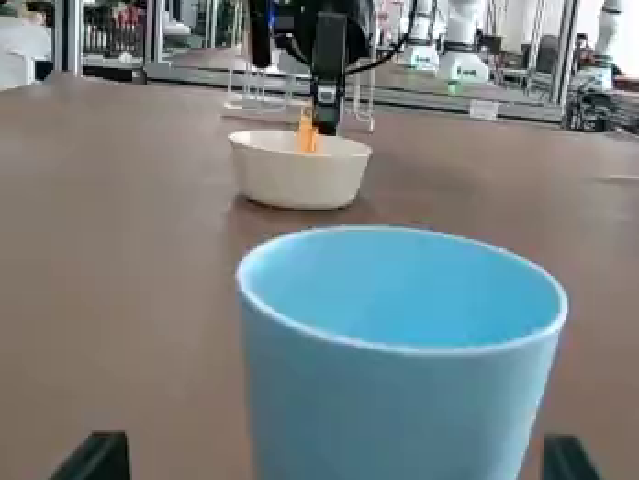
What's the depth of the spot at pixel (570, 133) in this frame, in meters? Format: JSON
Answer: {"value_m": 1.304}
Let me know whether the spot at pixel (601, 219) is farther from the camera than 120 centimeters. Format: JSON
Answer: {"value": false}
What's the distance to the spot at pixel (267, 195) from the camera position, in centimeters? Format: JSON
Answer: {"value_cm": 56.1}
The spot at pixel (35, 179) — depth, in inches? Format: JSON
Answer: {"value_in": 22.7}
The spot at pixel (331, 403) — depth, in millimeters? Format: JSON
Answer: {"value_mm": 146}
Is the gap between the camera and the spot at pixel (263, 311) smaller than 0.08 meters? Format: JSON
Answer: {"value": false}
